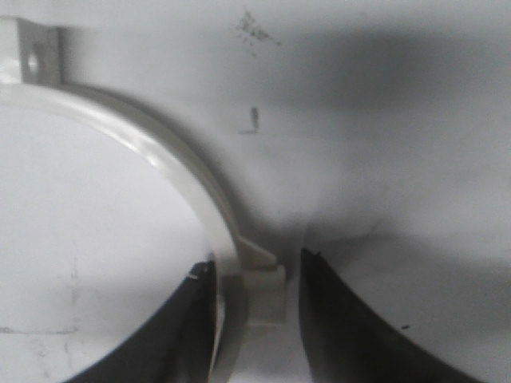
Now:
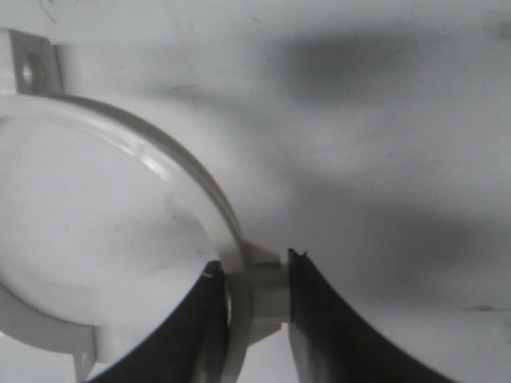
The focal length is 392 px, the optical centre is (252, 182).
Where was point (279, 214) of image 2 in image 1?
out of view
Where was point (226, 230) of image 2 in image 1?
moved
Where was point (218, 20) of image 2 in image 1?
out of view
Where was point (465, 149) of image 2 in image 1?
out of view
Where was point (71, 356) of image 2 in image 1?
out of view
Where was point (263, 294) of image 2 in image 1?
moved
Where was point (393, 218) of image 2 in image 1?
out of view
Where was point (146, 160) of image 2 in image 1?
moved
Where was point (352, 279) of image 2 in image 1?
out of view
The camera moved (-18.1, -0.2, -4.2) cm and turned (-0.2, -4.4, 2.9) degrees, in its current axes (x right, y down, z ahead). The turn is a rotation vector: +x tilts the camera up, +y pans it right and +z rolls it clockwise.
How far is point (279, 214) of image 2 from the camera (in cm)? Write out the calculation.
Same point in image 1: out of view, so can't triangulate
Estimated depth ≈ 18.0 cm
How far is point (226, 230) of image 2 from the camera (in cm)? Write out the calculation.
Same point in image 1: it moved, so can't triangulate
Estimated depth ≈ 10.7 cm
